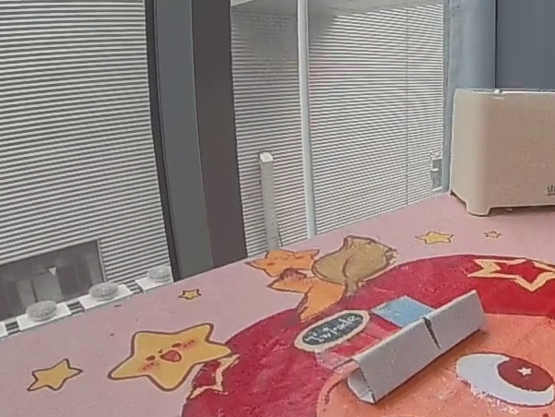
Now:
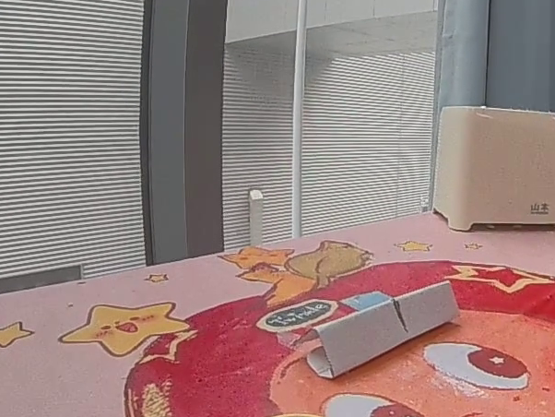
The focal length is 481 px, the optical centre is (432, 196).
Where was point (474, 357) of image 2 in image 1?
[503, 369]
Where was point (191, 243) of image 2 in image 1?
[213, 236]
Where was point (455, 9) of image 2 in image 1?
out of view
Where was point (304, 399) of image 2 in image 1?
out of view
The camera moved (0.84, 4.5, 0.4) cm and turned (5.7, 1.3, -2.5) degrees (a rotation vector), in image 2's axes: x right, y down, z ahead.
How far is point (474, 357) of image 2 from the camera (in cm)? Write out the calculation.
In image 1: (503, 369)
Lens distortion: too large to triangulate
Estimated depth: about 28.3 cm
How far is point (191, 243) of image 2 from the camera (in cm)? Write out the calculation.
In image 1: (213, 236)
Lens distortion: too large to triangulate
Estimated depth: about 69.2 cm
